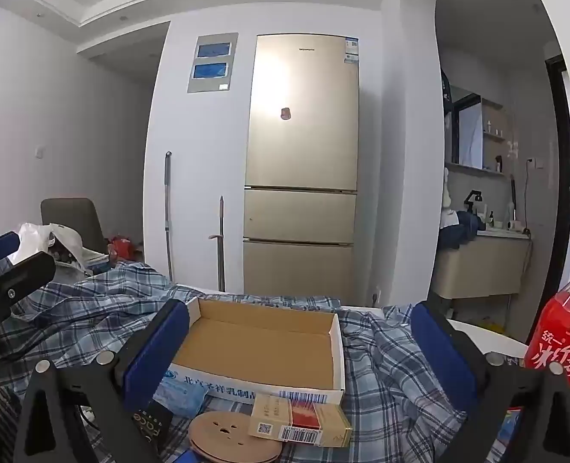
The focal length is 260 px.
Input: Depth to the surface at (360,11), please.
Output: 1.43 m.
Input: i need the depth for the surface at (373,87)
Output: 1.54 m.
Input: Determine whether the surface at (221,358) is located at a distance greater than 0.66 m from the camera.
Output: No.
Input: Camera distance of the surface at (456,160)?
Output: 1.61 m.
